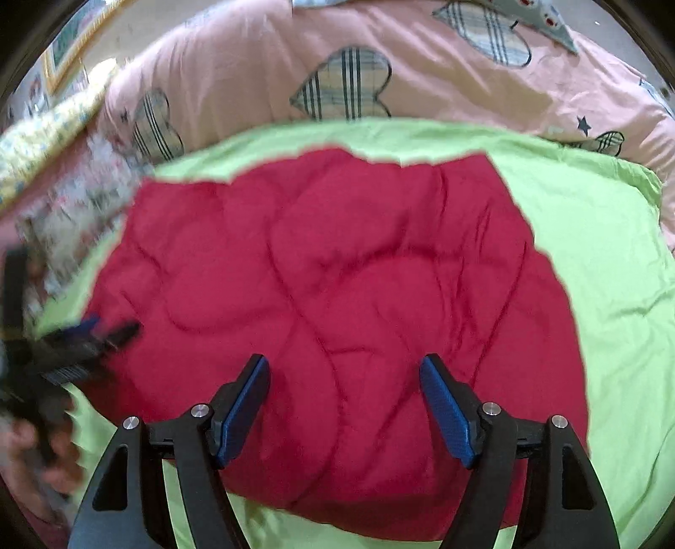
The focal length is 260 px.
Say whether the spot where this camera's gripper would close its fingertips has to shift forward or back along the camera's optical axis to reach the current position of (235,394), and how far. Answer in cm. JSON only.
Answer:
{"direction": "back", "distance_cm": 4.7}

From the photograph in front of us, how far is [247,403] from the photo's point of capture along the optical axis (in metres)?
0.085

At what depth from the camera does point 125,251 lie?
0.739 ft

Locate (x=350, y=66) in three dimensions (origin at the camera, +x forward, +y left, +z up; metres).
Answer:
(0.335, -0.015, 0.389)

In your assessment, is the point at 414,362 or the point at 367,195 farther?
the point at 367,195

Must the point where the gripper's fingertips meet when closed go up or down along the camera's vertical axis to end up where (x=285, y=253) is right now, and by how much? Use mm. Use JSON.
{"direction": "up", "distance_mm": 59}

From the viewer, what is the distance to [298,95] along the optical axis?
1.282 feet

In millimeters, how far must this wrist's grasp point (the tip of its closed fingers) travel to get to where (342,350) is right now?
5

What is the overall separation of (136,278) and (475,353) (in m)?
0.277

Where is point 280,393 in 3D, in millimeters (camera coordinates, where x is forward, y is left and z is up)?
(118, 30, -52)

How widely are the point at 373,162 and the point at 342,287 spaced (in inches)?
5.39

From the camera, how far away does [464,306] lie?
13.8 centimetres

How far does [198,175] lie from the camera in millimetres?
450

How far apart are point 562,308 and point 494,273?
5.4 centimetres

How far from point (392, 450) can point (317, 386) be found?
0.156 feet

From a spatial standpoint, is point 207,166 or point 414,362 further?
point 207,166

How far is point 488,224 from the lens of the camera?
0.163 meters

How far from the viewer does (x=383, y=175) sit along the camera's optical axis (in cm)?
20.0

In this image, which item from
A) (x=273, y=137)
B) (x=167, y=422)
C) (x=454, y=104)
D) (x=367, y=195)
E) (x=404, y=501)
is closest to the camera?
(x=167, y=422)

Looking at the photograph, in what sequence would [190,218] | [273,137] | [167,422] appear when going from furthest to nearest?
[273,137] → [190,218] → [167,422]

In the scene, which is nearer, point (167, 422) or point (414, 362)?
point (167, 422)

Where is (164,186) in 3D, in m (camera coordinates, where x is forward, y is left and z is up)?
(0.273, 0.240, 0.137)

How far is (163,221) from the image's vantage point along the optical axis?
0.225 meters

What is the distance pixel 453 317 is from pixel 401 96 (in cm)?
43.3

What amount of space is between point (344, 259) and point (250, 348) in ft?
0.250

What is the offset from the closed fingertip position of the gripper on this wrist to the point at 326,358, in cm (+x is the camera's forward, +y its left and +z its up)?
(0.0, 0.9, 0.0)

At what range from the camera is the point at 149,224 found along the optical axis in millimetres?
231
